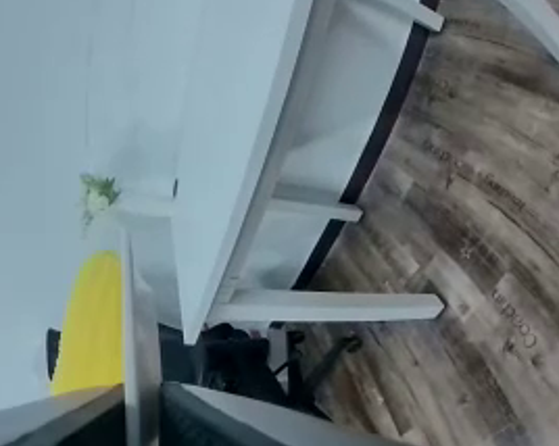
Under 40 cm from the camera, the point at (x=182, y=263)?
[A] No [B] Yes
A

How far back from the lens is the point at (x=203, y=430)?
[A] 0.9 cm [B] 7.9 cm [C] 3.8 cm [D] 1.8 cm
B

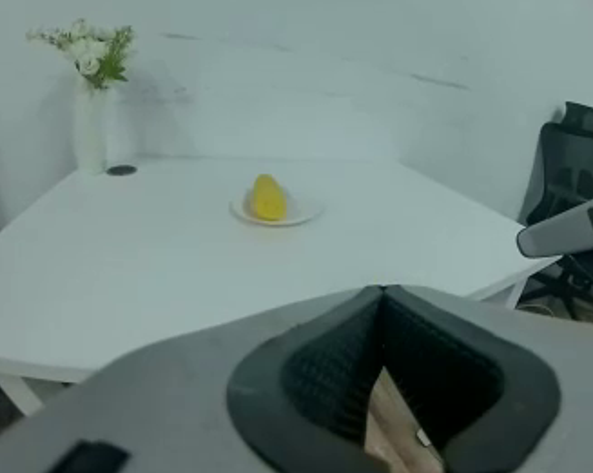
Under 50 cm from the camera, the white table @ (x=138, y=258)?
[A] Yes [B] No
A

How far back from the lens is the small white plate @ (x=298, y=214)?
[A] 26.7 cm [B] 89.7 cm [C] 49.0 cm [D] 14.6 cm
C

